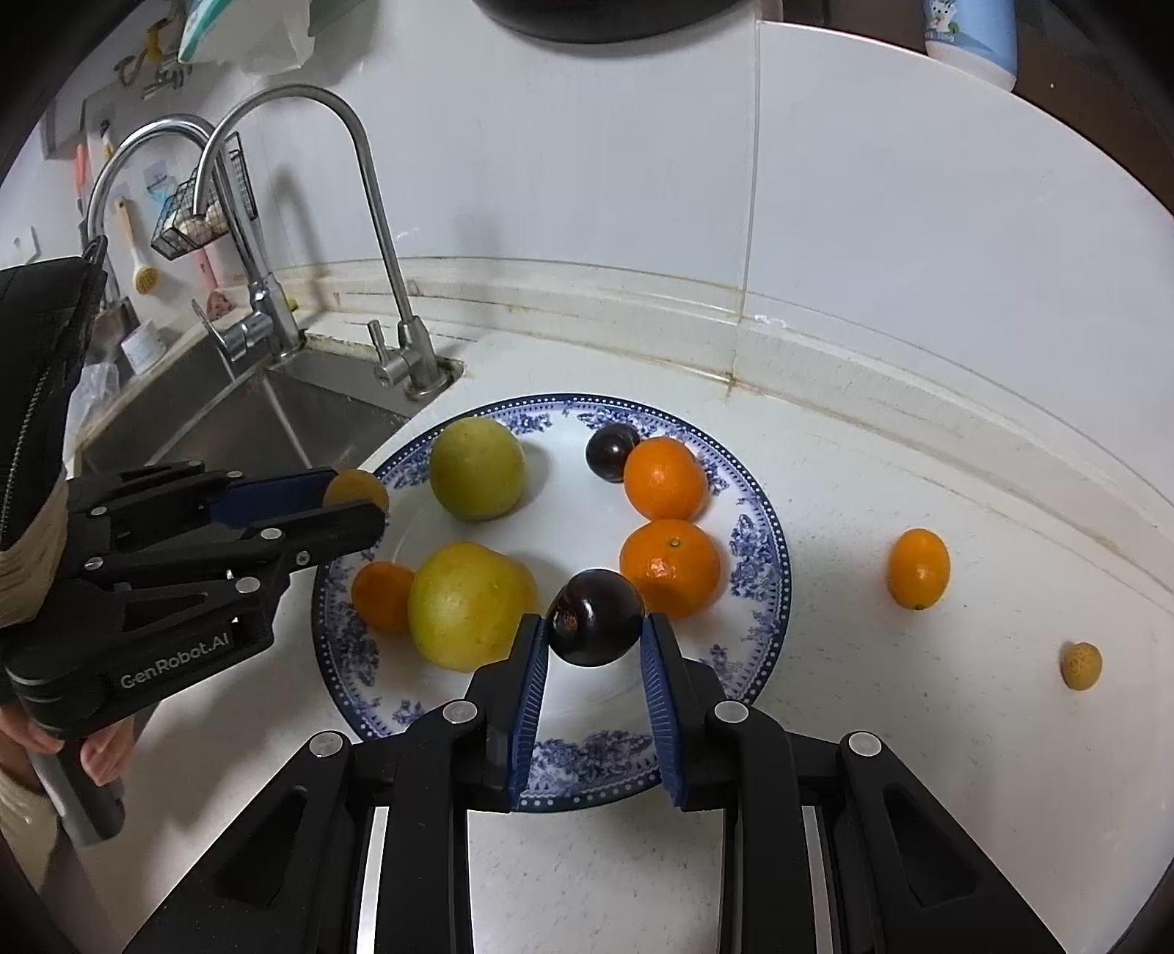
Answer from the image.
<question>How far would I have to move to get from the blue-patterned white plate seen at (572, 521) to the orange fruit seen at (670, 561) in a straight line, in centimeters? No need to be exact.</question>
<answer>6 centimetres.</answer>
<question>how wide the dark fruit seen at (596, 614) is, in centimeters? No need to be exact.</question>
<answer>3 centimetres.</answer>
<question>The dark fruit seen at (596, 614) vs the orange fruit seen at (670, 561), which is nearer the lens?</question>
<answer>The dark fruit.</answer>
